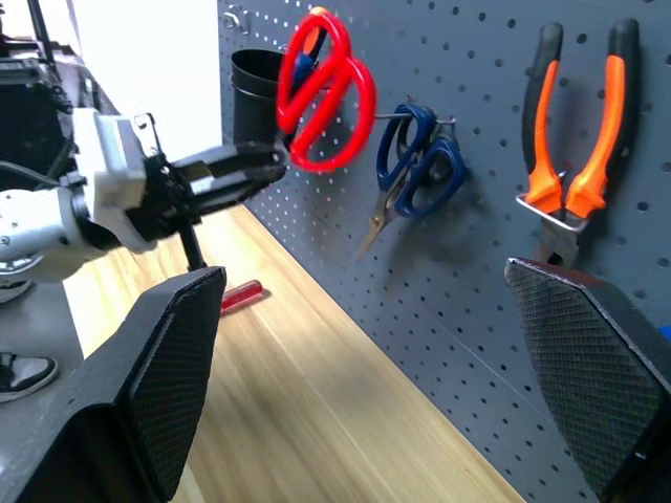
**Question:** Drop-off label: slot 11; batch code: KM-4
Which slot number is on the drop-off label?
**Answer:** The drop-off label says slot 11.

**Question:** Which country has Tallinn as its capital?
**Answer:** Tallinn is the capital of Estonia.

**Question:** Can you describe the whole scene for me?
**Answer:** A workbench with a light wood top stands against a grey pegboard where scissors, orange-and-black pliers and a black cup are kept. Another robot arm reaches in from the left, and two black gripper jaws frame the view at the bottom. A red object lies on the bench, and someone's shoes are partly visible on the floor at the left.

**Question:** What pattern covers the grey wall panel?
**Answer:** Rows of small round holes

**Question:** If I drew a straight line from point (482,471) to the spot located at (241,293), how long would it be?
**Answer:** 33.3 centimeters or so.

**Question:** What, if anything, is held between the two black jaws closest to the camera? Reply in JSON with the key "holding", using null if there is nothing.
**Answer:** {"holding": null}

